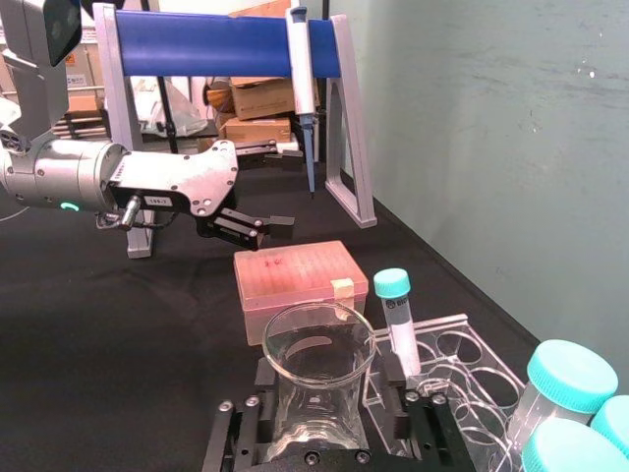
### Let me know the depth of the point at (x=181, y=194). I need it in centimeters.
29.5cm

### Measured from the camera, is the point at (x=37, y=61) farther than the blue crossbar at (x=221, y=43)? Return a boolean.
false

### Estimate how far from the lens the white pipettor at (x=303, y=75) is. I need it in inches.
18.3in

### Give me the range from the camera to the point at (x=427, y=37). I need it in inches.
41.3in

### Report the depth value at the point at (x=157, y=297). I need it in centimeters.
40.9cm

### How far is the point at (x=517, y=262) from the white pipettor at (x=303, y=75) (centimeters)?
66.0cm

